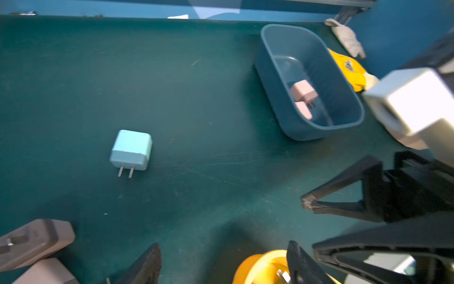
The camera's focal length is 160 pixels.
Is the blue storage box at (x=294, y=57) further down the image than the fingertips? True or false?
False
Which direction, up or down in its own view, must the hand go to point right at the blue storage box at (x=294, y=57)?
Up
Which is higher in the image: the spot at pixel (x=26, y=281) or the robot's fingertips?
The robot's fingertips
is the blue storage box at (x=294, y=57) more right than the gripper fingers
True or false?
True
